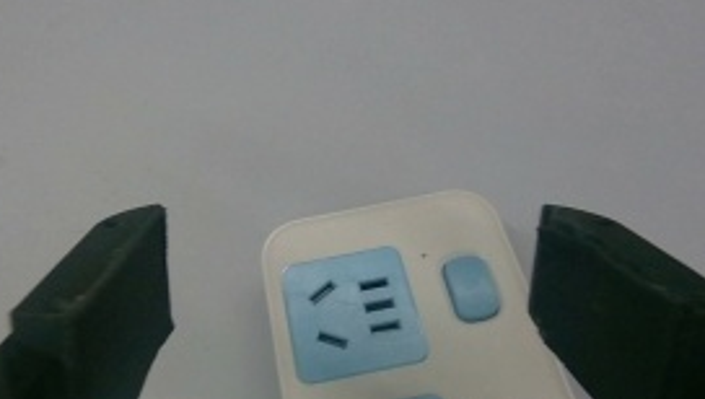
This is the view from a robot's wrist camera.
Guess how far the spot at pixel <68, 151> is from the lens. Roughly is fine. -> 219 millimetres
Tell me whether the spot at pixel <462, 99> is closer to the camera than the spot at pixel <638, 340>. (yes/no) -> no
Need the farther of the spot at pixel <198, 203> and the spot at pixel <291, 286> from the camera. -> the spot at pixel <198, 203>
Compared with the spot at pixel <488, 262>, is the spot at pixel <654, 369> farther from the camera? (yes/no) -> no
